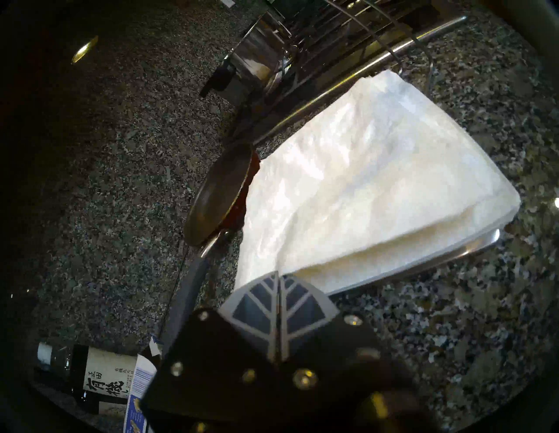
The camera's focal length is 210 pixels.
what is distance of the top napkin near (347, 181) to the camera
It may not be in the frame, in which case answer "None".
13.9 centimeters
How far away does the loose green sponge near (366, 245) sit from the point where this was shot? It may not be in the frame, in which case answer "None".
None
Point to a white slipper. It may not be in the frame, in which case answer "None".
None
